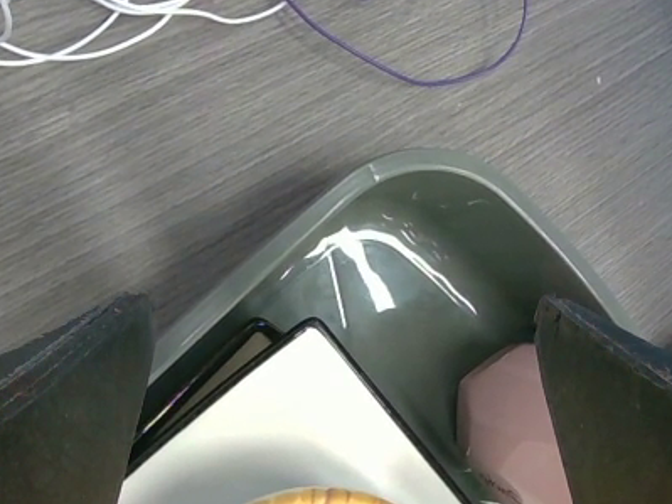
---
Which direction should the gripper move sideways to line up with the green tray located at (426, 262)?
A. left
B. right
B
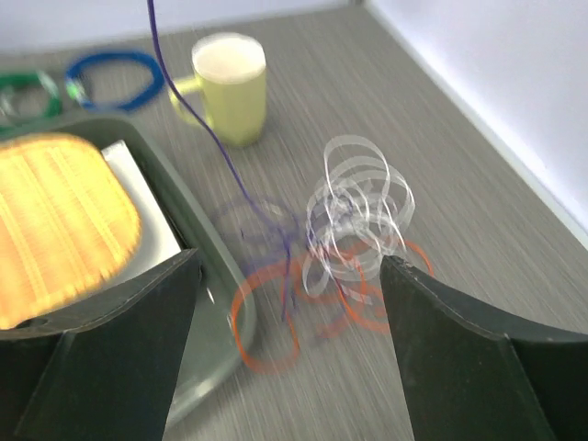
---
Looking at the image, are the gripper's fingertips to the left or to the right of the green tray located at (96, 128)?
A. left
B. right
B
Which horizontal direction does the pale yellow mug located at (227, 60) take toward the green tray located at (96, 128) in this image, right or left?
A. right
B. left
B
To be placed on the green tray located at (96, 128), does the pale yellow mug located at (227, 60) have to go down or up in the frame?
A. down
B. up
A
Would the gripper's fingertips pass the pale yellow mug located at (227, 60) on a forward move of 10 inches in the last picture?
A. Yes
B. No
B
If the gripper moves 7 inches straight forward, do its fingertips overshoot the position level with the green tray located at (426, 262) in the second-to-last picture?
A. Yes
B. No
A
